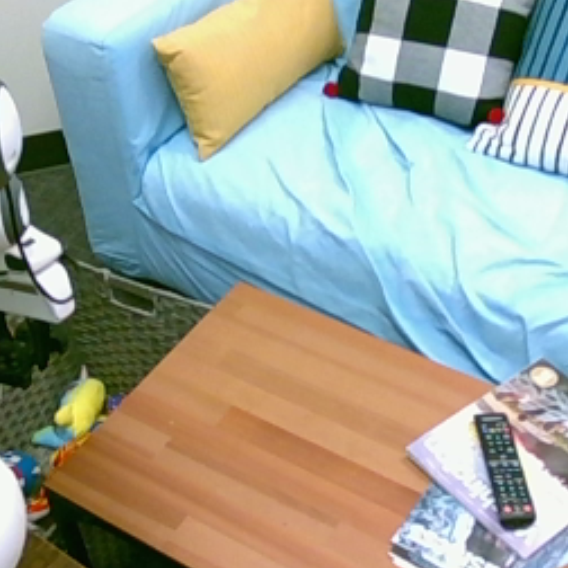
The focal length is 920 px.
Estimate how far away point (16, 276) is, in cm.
122.0
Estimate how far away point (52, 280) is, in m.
1.222
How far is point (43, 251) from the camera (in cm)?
121.5
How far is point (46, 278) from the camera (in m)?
1.215
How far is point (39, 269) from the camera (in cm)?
120.5
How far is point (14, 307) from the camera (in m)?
1.271
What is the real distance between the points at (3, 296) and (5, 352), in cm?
10.9
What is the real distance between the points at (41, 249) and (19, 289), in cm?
7.3
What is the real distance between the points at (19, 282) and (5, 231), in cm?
15.2
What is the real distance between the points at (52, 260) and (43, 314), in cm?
7.7
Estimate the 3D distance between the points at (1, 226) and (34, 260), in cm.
10.6
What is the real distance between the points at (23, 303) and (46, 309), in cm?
3.8
